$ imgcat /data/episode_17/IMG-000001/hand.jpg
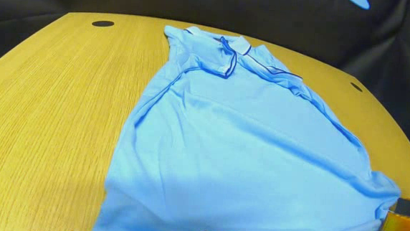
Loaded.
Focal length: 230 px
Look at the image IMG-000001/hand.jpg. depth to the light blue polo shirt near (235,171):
22 cm
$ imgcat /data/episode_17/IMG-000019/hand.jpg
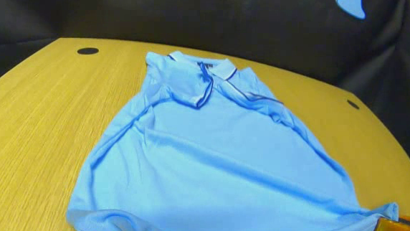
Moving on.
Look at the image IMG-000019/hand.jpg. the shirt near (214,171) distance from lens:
25 cm
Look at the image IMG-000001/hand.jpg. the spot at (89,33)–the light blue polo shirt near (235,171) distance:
42 cm
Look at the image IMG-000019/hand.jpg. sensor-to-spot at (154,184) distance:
21 cm
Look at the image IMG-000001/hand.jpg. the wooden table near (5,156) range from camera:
15 cm
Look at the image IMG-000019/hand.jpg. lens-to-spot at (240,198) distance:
22 cm
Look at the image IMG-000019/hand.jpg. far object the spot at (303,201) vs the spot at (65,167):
The spot at (303,201)
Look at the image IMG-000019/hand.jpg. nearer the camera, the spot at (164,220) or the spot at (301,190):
The spot at (164,220)
